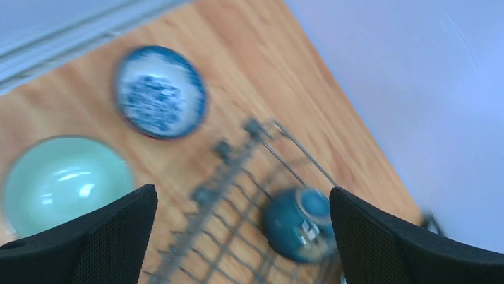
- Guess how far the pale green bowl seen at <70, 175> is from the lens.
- Approximately 0.321 m.
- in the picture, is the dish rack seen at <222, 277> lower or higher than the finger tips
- Lower.
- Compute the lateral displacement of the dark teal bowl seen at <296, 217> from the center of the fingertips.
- 0.072 m right.
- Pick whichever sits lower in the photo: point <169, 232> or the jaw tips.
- Point <169, 232>.
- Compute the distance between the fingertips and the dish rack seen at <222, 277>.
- Approximately 0.325 m.
